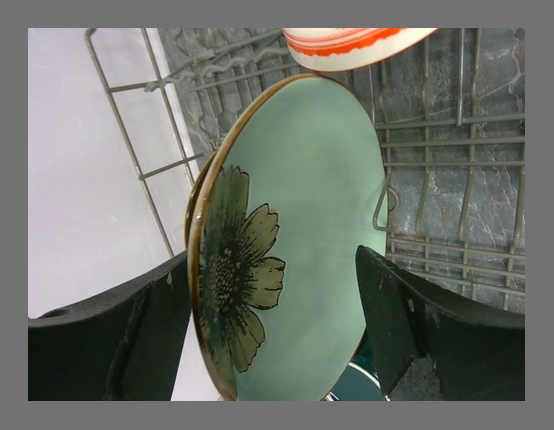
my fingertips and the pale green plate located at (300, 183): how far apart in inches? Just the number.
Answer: 1.9
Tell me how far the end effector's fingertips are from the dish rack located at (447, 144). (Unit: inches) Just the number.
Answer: 6.0
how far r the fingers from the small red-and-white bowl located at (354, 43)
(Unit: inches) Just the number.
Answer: 4.0
